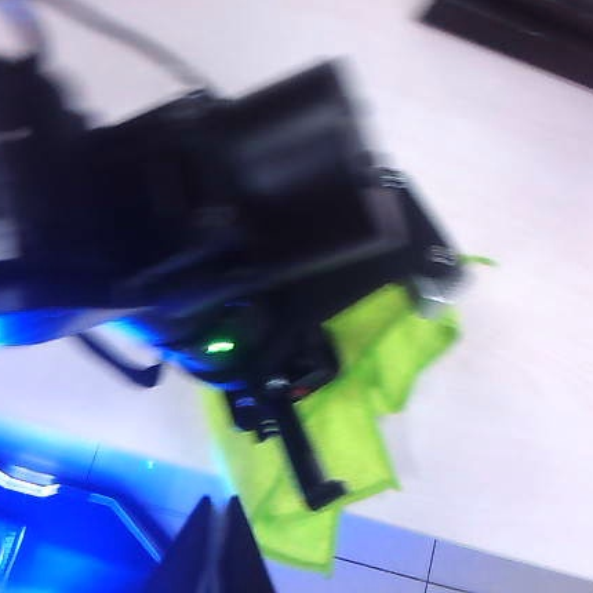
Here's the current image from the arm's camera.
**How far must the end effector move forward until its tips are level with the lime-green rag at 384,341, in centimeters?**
22.3 centimeters in the pointing direction.

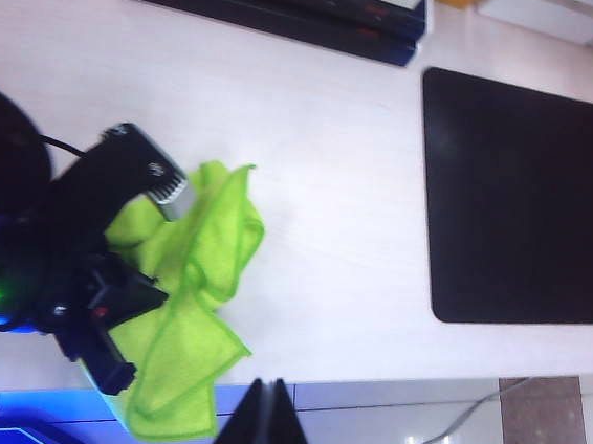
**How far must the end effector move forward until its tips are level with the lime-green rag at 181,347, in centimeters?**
16.8 centimeters in the pointing direction.

